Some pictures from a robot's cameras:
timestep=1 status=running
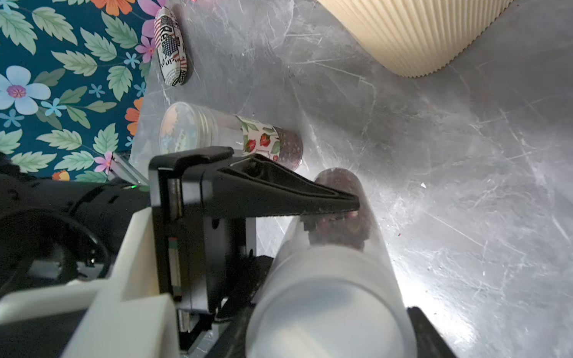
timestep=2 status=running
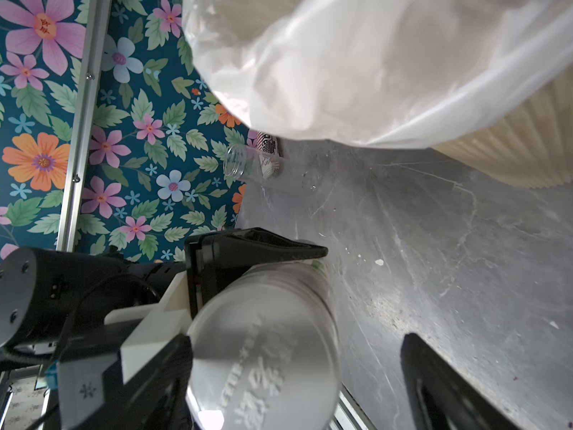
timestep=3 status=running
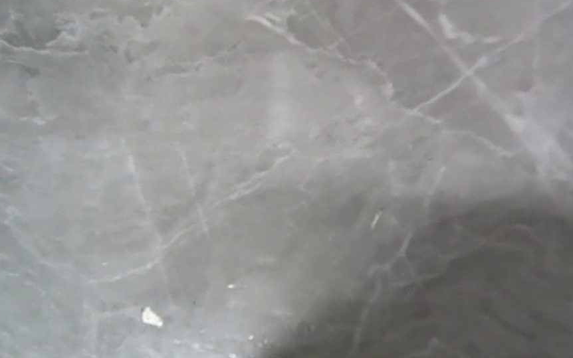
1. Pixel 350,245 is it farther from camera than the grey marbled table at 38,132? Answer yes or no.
no
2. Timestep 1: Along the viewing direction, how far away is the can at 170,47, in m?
Close to 0.536 m.
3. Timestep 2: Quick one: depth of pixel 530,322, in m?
Around 0.226 m.
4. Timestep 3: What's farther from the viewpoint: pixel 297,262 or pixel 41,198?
Pixel 41,198 is the farther one.
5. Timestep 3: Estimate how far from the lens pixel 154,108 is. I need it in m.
Estimated at 0.124 m.
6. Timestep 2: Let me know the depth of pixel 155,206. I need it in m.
The depth is 0.693 m.
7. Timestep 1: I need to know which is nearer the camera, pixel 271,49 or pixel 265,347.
Closer: pixel 265,347
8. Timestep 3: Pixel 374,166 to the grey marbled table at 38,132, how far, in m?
~0.095 m
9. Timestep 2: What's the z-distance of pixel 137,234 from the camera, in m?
About 0.696 m.
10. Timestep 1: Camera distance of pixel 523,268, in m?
Looks like 0.215 m.
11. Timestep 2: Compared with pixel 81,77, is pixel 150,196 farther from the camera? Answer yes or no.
yes
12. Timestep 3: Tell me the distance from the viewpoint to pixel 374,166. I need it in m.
Somewhere near 0.104 m.
